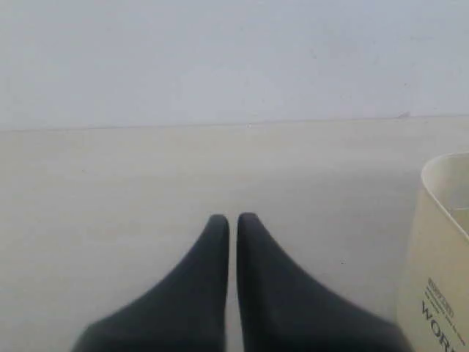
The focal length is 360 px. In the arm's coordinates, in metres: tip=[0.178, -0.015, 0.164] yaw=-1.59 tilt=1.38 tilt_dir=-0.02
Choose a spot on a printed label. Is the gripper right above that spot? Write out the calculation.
Printed label: pixel (441, 301)
Spot straight below the gripper: below the picture
Error right in the picture ≈ 0.132 m
Error up in the picture ≈ 0.067 m
Picture right, in the arm's axes = (cos(yaw), sin(yaw)) = (cos(-1.59), sin(-1.59)) = (-0.019, -1.000)
Picture up, in the arm's axes = (-sin(yaw), cos(yaw)) = (1.000, -0.019)
Move = error right * picture right + error up * picture up = 0.132 * (-0.019, -1.000) + 0.067 * (1.000, -0.019) = (0.064, -0.133) m
Goal = tip + move = (0.178, -0.015) + (0.064, -0.133) = (0.242, -0.148) m
Distance to move = sqrt(0.064^2 + (-0.133)^2) = 0.148 m
Lined up (within 0.02 m)? 0.148 >= 0.02, so no
